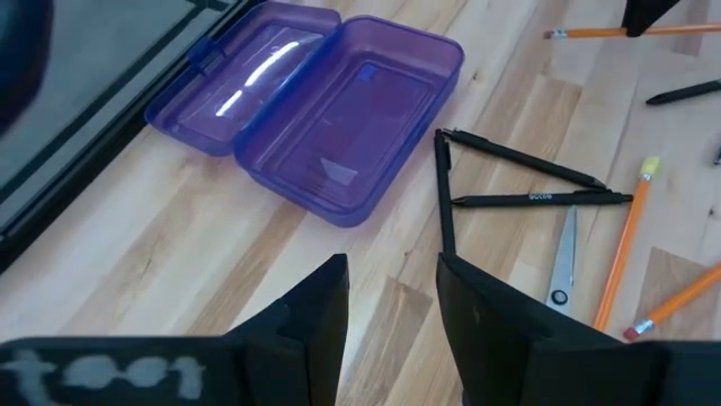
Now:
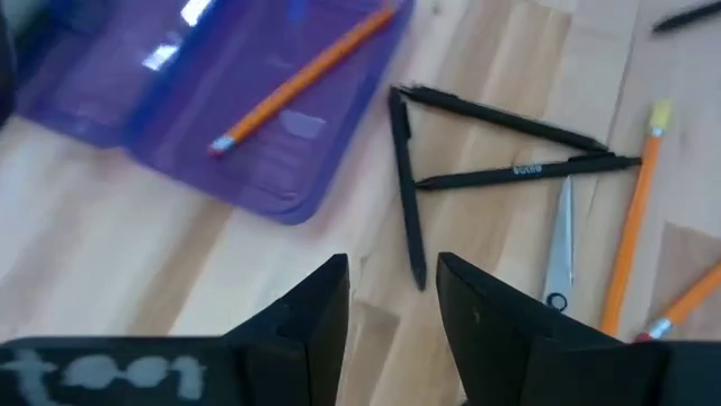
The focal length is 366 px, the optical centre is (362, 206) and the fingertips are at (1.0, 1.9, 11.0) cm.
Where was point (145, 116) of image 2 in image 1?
[250, 135]
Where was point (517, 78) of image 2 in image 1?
[536, 130]
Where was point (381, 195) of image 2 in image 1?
[424, 208]
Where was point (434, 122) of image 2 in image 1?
[469, 158]
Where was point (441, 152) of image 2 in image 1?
[473, 180]
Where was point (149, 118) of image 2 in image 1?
[252, 137]
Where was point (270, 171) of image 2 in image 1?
[336, 186]
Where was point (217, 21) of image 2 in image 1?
[312, 72]
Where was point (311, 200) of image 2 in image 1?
[366, 209]
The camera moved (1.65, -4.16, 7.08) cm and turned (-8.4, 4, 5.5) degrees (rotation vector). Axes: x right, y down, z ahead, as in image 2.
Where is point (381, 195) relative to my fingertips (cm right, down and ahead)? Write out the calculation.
Same point in image 1: (424, 208)
Lens distortion: small
Without the rotation = (424, 208) rotated by (8.4, -4, -5.5) degrees = (396, 150)
Shift in y = 150 - 195 = -45 px
Pixels from centre = 150 - 206 = -56 px
Depth = (focal length · move down - pixels from centre · move ahead) / shift = (366 · (-4.16) - (-56) · 7.08) / (-45) = (-1522.56 - (-396.48)) / (-45) = -1126.08 / (-45) = 25.0 cm
Right of the camera = (x - centre x) · depth / focal length = (381 - 362) · 25.0 / 366 = 1.3 cm
Down from the camera = (y - centre y) · depth / focal length = (195 - 206) · 25.0 / 366 = -0.8 cm
Offset = (right, down, depth) - fingertips = (1.3, -0.8, 25.0) - (1.0, 1.9, 11.0) = (0.3, -2.7, 14.0) cm
Between the fingers? no
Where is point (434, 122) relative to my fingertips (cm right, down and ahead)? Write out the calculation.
Same point in image 1: (469, 158)
Lens distortion: small
Without the rotation = (469, 158) rotated by (8.4, -4, -5.5) degrees = (437, 94)
Shift in y = 94 - 122 = -28 px
Pixels from centre = 94 - 206 = -112 px
Depth = (focal length · move down - pixels from centre · move ahead) / shift = (366 · (-4.16) - (-112) · 7.08) / (-28) = (-1522.56 - (-792.96)) / (-28) = -729.6 / (-28) = 26.1 cm
Right of the camera = (x - centre x) · depth / focal length = (434 - 362) · 26.1 / 366 = 5.1 cm
Down from the camera = (y - centre y) · depth / focal length = (122 - 206) · 26.1 / 366 = -6.0 cm
Offset = (right, down, depth) - fingertips = (5.1, -6.0, 26.1) - (1.0, 1.9, 11.0) = (4.1, -7.9, 15.1) cm
Between the fingers? no
